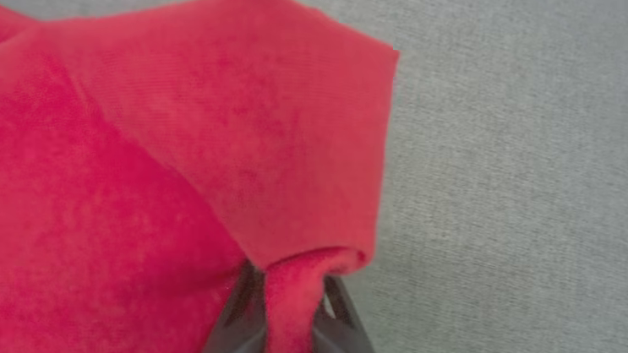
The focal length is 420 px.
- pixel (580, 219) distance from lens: 7.8 inches
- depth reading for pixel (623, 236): 7.9 inches
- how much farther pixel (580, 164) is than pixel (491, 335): 1.5 inches
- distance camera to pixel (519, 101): 8.5 inches
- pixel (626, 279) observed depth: 7.6 inches
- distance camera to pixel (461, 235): 7.2 inches
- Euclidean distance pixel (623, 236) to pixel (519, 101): 3.1 inches
